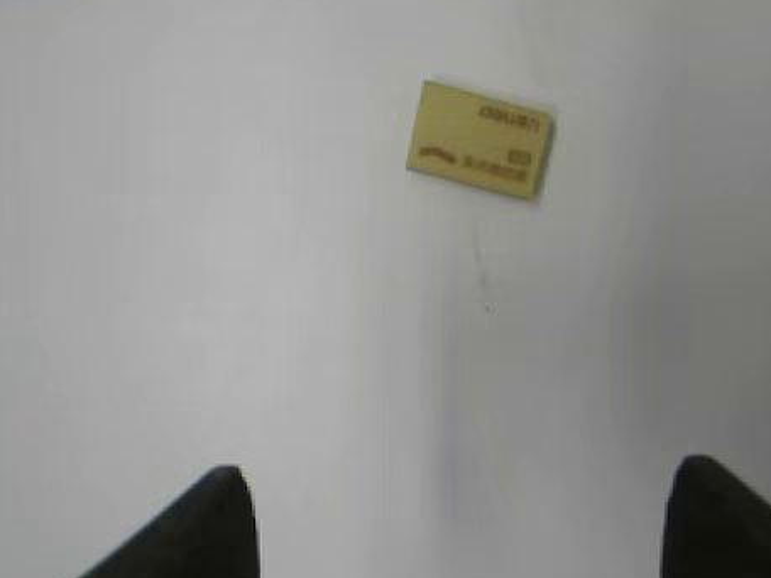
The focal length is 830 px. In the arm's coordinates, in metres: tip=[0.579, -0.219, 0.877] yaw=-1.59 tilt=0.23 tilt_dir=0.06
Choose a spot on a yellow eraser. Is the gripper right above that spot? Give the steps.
Yellow eraser: pixel (474, 139)
Spot straight below the gripper: (466, 378)
Offset right in the picture ~ 0.002 m
Offset up in the picture ~ 0.059 m
Picture right, in the arm's axes = (cos(yaw), sin(yaw)) = (cos(-1.59), sin(-1.59)) = (-0.019, -1.000)
Picture up, in the arm's axes = (-sin(yaw), cos(yaw)) = (1.000, -0.019)
Move = offset right * picture right + offset up * picture up = 0.002 * (-0.019, -1.000) + 0.059 * (1.000, -0.019) = (0.059, -0.003) m
Target = tip + move = (0.579, -0.219) + (0.059, -0.003) = (0.638, -0.222) m
Length of the move = sqrt(0.059**2 + (-0.003)**2) = 0.059 m
Lined up (within 0.02 m)? 0.059 >= 0.02, so no
